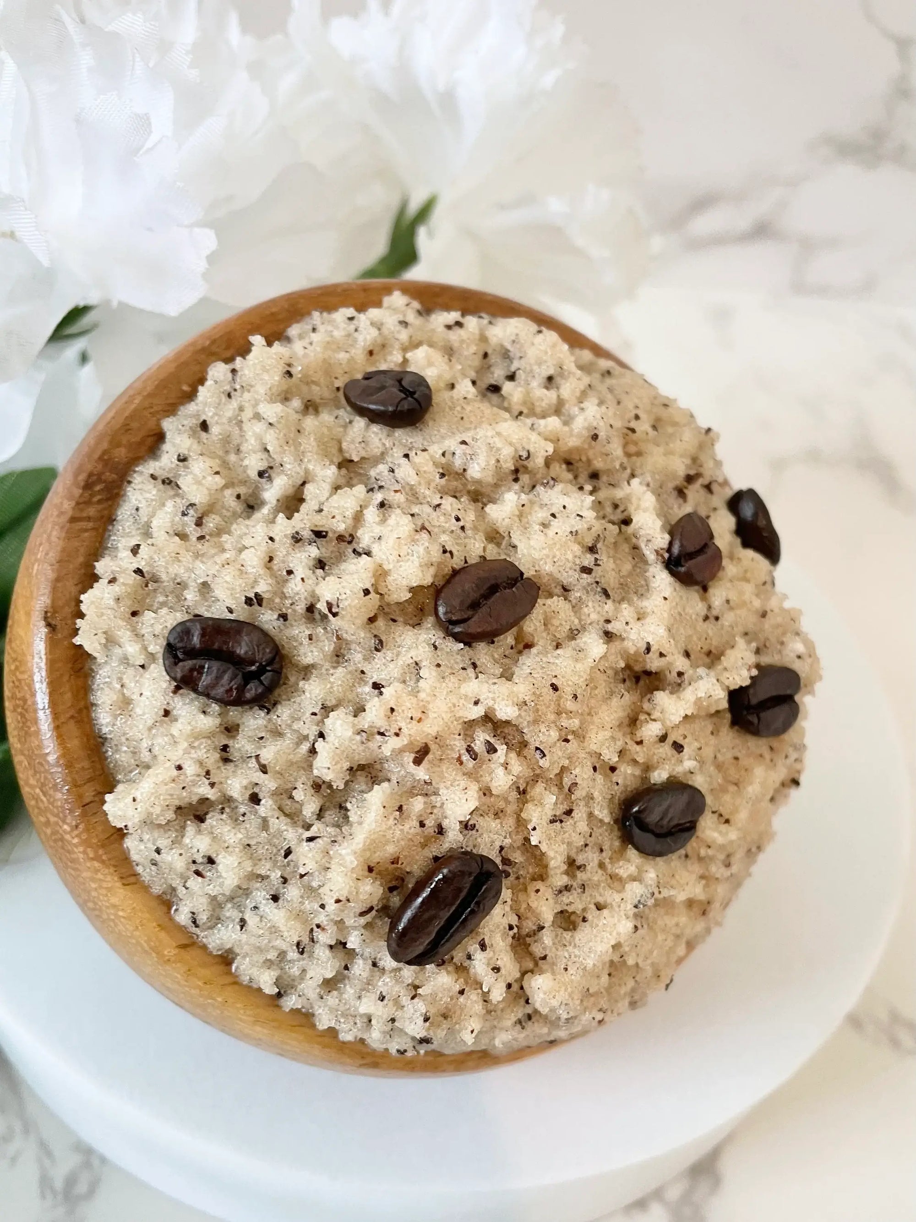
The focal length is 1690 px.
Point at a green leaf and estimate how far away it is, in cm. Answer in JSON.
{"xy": [401, 243], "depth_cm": 21.1}
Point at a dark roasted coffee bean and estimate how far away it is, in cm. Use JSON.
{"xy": [444, 908], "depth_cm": 14.1}
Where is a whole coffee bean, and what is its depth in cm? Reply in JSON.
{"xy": [222, 660], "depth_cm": 14.2}
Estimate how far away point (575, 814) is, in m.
0.15
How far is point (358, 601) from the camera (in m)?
0.14
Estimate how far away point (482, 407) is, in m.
0.16
